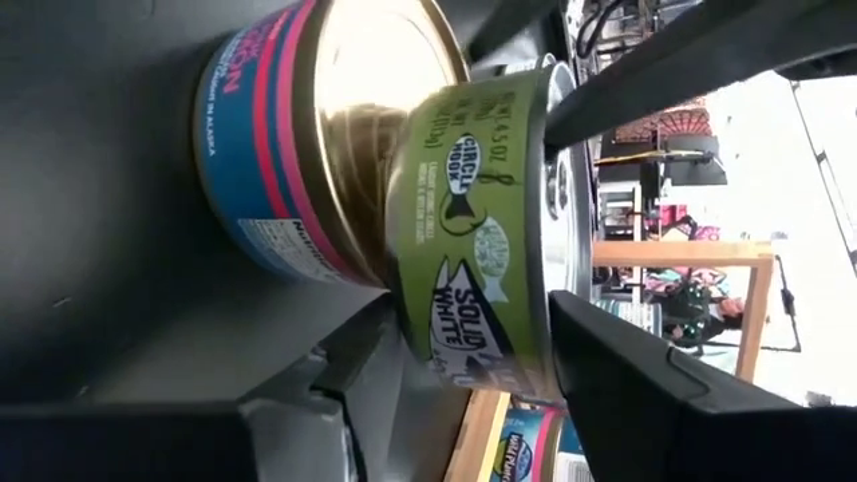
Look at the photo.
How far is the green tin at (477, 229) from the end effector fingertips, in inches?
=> 1.3
